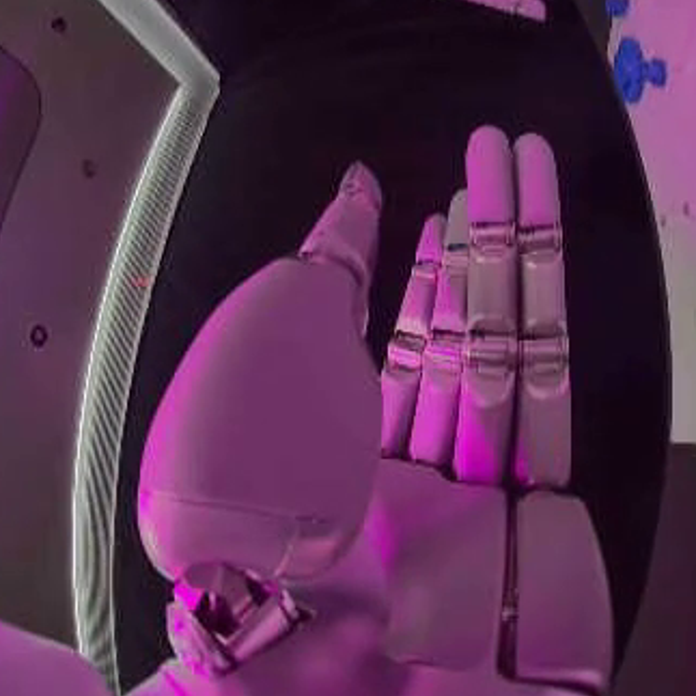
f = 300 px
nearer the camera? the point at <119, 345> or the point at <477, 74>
The closer one is the point at <477, 74>.
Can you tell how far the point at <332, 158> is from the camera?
About 75.5 centimeters from the camera.
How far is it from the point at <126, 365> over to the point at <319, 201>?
127.3 centimeters
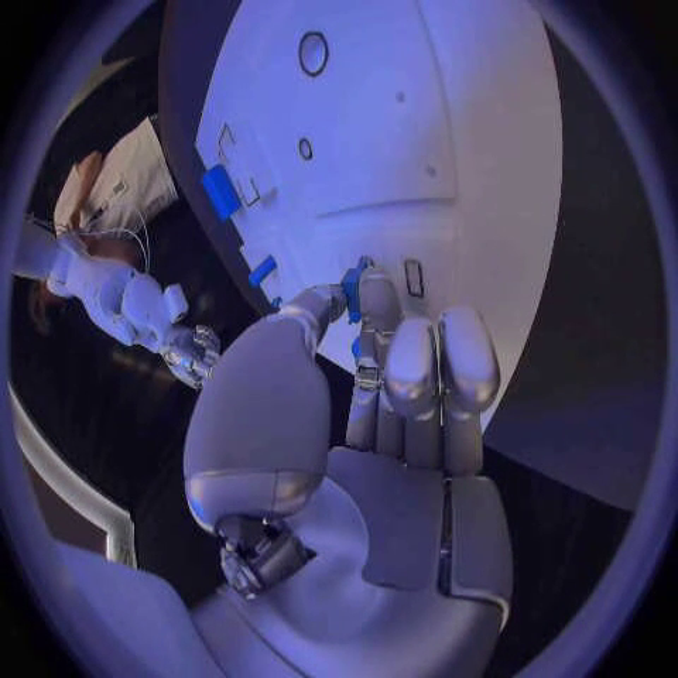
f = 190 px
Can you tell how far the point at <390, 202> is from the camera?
About 9.8 centimeters from the camera.
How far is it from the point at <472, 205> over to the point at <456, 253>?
2.4 centimeters
